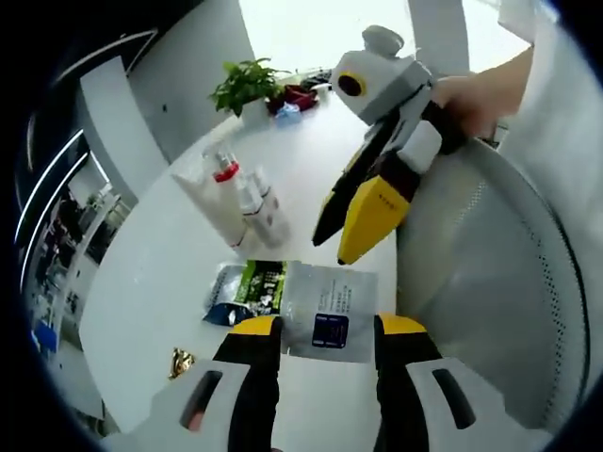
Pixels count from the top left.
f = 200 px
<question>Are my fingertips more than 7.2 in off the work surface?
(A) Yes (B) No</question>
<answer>(B) No</answer>
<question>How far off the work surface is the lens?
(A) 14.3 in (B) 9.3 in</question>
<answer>(B) 9.3 in</answer>
